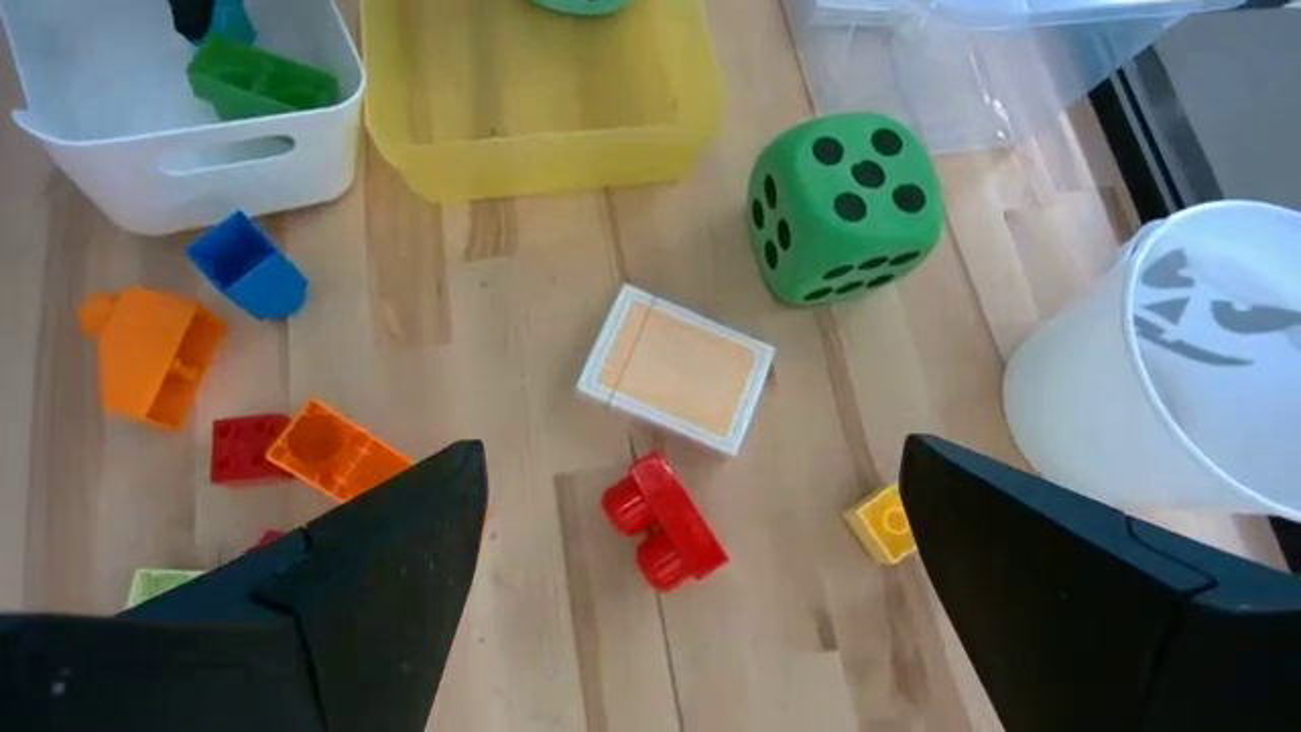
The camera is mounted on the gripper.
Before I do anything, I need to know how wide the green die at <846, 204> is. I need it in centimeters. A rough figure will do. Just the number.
10
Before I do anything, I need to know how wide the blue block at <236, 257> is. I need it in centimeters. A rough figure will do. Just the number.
3
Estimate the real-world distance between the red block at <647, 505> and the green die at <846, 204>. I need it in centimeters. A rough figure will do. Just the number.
18
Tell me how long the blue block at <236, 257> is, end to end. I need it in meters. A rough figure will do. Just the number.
0.06
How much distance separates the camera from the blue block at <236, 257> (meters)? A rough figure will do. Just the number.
0.32
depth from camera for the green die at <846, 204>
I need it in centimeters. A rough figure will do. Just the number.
32
